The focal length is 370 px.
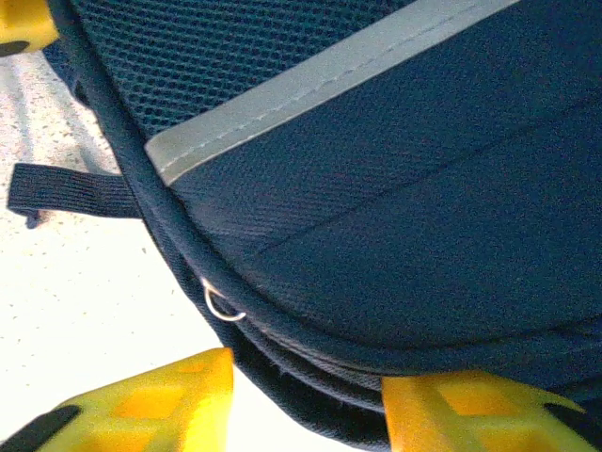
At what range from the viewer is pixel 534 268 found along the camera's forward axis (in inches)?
2.75

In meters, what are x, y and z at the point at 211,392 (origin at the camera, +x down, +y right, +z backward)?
(0.031, -0.017, -0.070)

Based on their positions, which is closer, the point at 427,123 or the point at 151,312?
the point at 427,123

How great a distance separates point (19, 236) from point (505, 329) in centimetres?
26.2

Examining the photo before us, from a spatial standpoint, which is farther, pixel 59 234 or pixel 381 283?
pixel 59 234

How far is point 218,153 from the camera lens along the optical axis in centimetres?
7.3

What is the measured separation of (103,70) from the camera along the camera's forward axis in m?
0.076

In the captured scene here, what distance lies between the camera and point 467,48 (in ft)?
0.235

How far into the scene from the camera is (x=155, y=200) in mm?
73

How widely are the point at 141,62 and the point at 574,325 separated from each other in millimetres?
100

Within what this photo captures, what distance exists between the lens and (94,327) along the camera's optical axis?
8.17 inches

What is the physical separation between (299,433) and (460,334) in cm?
14.0

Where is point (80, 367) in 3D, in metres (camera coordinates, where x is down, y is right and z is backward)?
(0.078, -0.126, -0.207)

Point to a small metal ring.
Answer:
(224,305)

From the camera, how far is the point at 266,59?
0.075m

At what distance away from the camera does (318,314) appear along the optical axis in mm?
72

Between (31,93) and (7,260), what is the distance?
0.347 ft
